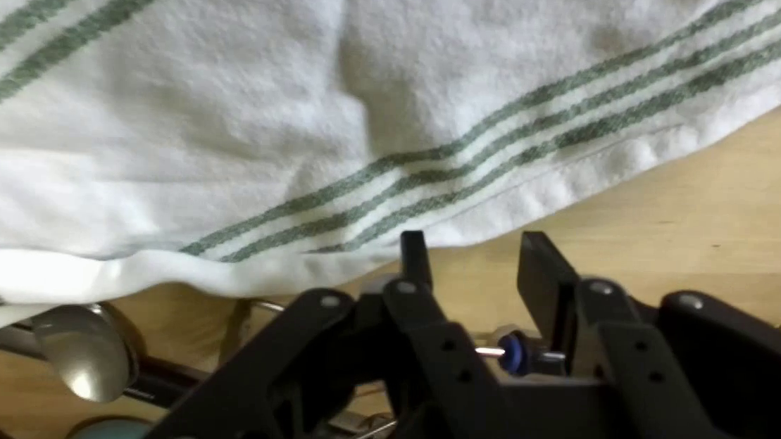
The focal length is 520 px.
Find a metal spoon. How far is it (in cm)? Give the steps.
Location: (89, 355)
Endpoints: (55, 369), (118, 330)
Apparent size = √((118 - 55)² + (369 - 330)²) = 74 px
True size ≈ 3.7 cm
Depth = focal length × true size / apparent size = 520 × 3.7 / 74 = 26.0 cm
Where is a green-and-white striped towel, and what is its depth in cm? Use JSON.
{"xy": [208, 116], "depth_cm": 18.3}
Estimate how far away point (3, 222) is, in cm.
20.0
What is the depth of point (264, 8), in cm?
16.0
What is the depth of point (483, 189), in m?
0.213
